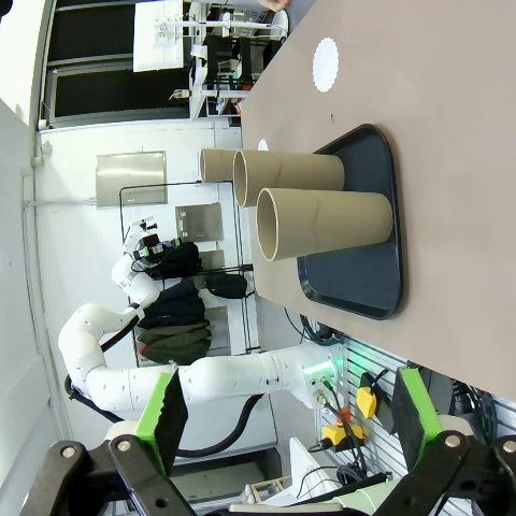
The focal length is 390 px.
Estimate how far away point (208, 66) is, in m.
2.849
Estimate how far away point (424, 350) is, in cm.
44.4
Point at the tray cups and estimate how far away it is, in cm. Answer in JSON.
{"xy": [324, 224], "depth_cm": 44.0}
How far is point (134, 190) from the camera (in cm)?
392.7
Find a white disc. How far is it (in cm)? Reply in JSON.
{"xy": [326, 62], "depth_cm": 58.8}
